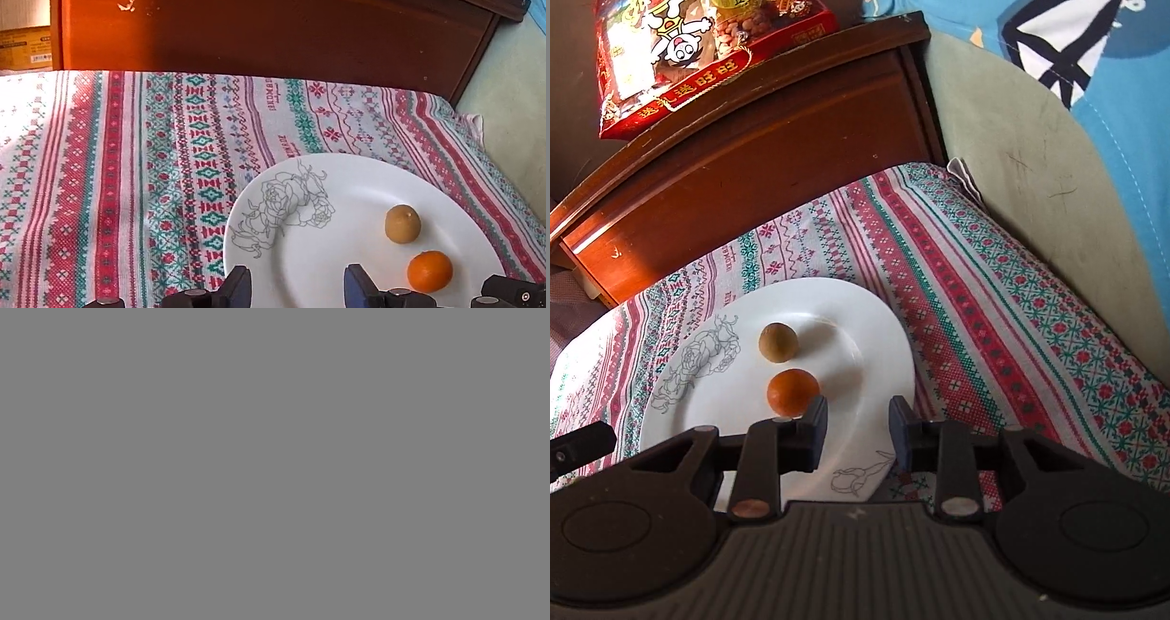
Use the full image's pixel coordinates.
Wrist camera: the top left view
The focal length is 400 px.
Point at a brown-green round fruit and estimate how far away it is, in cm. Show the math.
Position in the image: (402, 223)
Edges: (402, 204), (402, 244)
Span in the image = 244 - 204 = 40 px
Actual span ≈ 2.8 cm
Distance from the camera = focal length · actual span / span in the image = 400 · 2.8 / 40 = 28.0 cm
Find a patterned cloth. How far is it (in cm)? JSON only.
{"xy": [58, 184], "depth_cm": 23.4}
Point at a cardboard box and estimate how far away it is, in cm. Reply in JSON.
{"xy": [12, 23], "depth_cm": 35.8}
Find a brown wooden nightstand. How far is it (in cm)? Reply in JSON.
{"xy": [271, 6], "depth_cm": 32.5}
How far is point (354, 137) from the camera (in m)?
0.360
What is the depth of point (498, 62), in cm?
40.9
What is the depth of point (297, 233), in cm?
25.9
